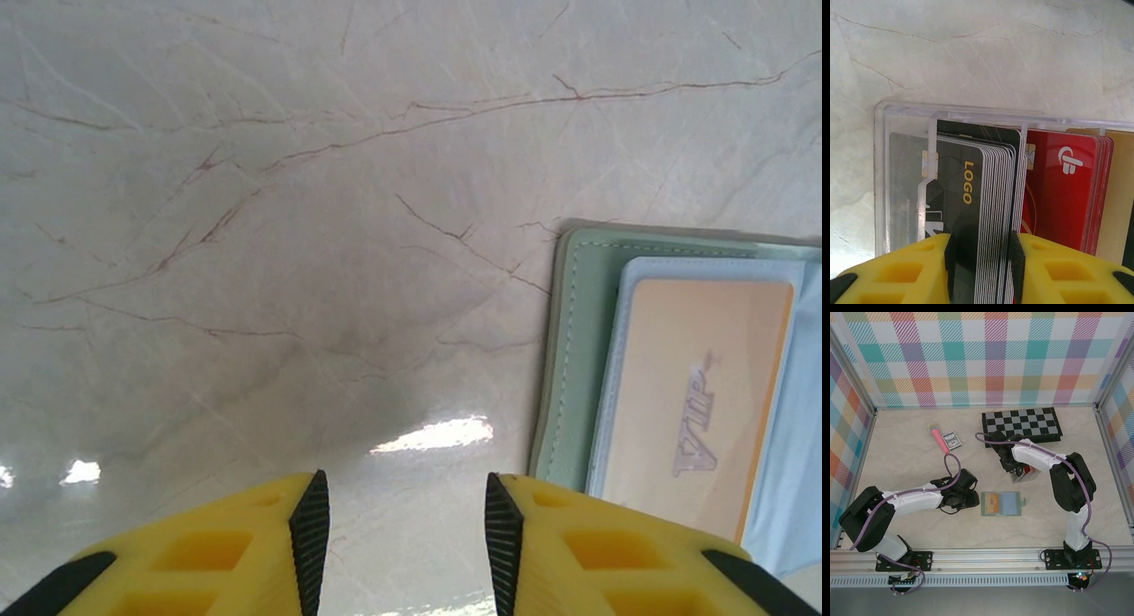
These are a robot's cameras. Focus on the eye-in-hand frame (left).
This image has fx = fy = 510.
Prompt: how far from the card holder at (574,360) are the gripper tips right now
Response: Something like 0.054 m.

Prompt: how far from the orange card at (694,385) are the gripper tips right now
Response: Something like 0.091 m.

